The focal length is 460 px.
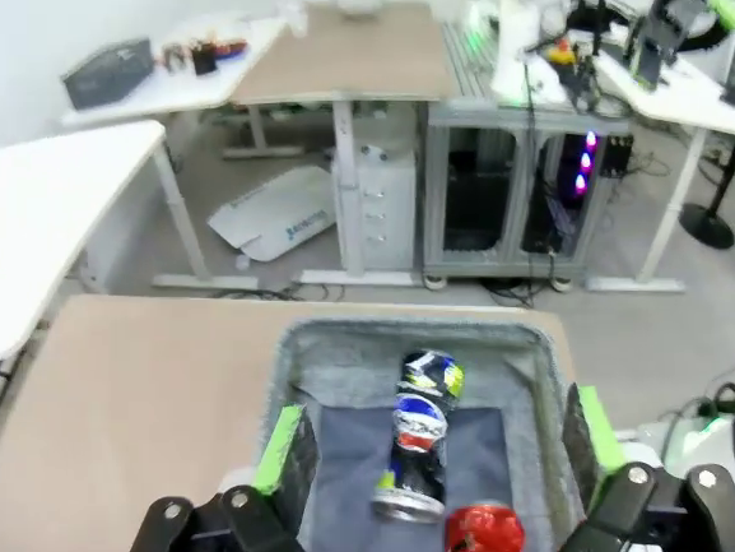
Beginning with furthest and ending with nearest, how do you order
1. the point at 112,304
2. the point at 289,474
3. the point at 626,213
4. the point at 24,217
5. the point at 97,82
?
the point at 626,213, the point at 97,82, the point at 24,217, the point at 112,304, the point at 289,474

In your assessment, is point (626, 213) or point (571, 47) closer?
point (571, 47)

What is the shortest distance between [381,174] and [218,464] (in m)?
1.210

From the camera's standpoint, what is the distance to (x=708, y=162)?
2392 millimetres

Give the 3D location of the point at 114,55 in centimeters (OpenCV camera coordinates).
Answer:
(-79.3, -70.3, 119.0)

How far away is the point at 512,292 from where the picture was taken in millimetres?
1645

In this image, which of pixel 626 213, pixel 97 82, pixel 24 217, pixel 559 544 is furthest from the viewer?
pixel 626 213

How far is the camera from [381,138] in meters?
1.585

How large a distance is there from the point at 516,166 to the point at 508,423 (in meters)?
1.114

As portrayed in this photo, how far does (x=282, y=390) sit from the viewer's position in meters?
0.336

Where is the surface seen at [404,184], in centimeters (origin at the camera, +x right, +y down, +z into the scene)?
(12.1, -30.0, 148.8)

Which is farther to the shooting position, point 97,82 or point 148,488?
point 97,82

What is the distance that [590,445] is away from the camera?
0.332 feet

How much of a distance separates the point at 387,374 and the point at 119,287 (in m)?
1.736

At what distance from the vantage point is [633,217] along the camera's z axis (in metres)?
1.958

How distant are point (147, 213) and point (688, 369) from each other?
96.87 inches

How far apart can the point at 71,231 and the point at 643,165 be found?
2.728 meters

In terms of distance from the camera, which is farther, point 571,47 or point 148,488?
point 571,47

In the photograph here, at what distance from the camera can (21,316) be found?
0.495 meters

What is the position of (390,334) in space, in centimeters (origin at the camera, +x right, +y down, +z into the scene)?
(1.9, 4.8, 37.8)

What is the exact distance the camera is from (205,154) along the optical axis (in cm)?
243.2

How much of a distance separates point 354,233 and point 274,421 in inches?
50.62

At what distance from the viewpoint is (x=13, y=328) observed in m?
0.483
